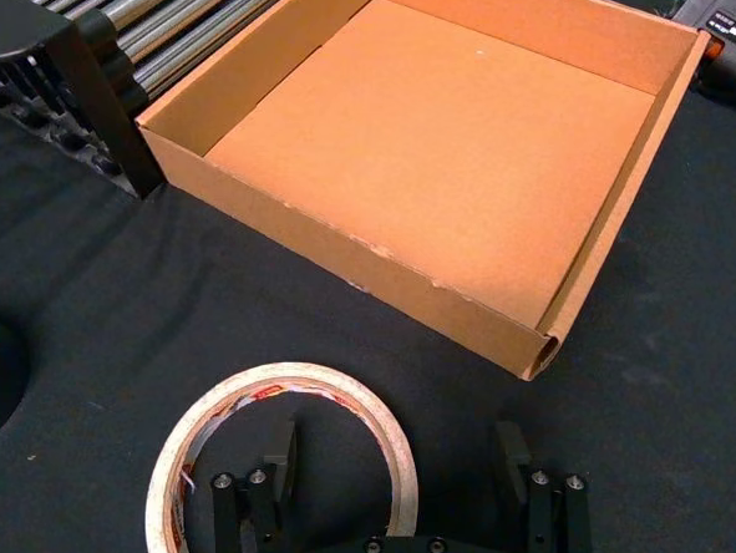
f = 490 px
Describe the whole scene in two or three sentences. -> An open, empty cardboard box sits on a dark cloth-like surface, next to a set of metal rollers in a black frame. A pale ring resembling a roll of tape lies nearer the camera, with the black fingers of a gripper at the bottom edge.
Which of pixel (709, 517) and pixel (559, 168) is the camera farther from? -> Pixel (559, 168)
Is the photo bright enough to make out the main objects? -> Yes, the main objects are clearly visible despite the dark background surface.
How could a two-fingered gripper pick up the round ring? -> Pinch its rim, one finger inside.
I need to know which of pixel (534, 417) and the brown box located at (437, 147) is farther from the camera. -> The brown box located at (437, 147)
